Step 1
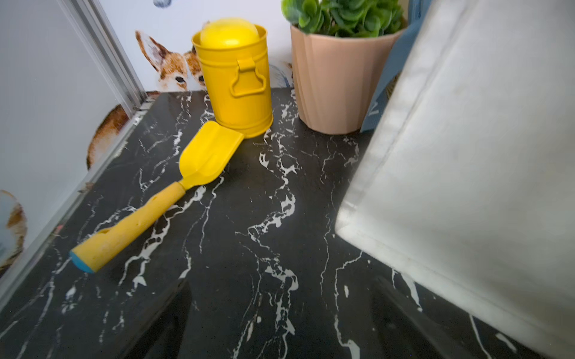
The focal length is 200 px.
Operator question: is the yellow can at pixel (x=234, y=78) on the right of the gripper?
No
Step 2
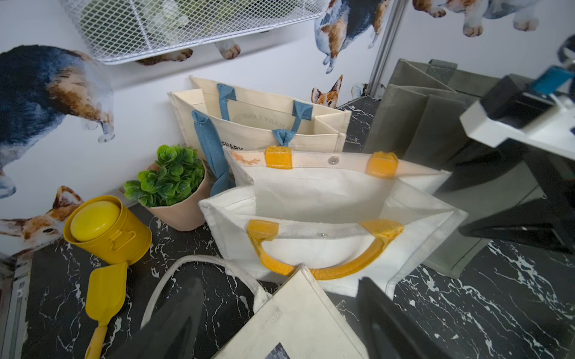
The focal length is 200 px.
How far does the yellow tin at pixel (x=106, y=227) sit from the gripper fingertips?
Approximately 0.394 m
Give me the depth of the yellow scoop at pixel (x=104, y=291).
Approximately 0.366 m
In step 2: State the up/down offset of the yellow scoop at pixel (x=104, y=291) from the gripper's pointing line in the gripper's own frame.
0.255 m down
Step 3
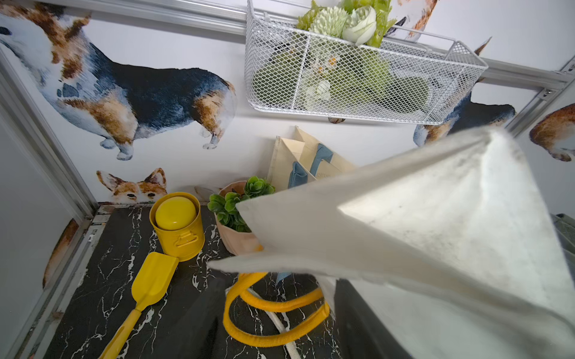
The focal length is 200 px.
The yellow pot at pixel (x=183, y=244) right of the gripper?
No
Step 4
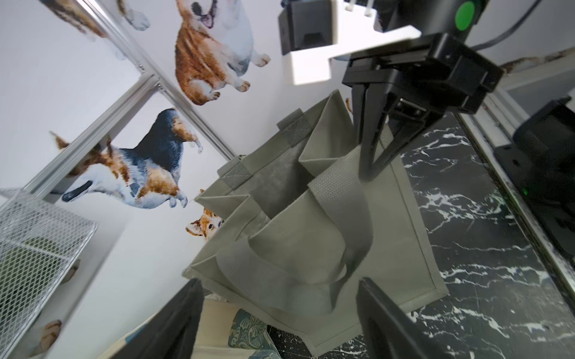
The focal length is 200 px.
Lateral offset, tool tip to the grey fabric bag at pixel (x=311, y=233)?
0.030 m right
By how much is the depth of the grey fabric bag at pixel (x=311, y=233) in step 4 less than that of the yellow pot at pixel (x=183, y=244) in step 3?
0.201 m
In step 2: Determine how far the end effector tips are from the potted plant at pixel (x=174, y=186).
Approximately 0.333 m
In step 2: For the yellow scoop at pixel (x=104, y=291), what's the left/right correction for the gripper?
0.322 m left
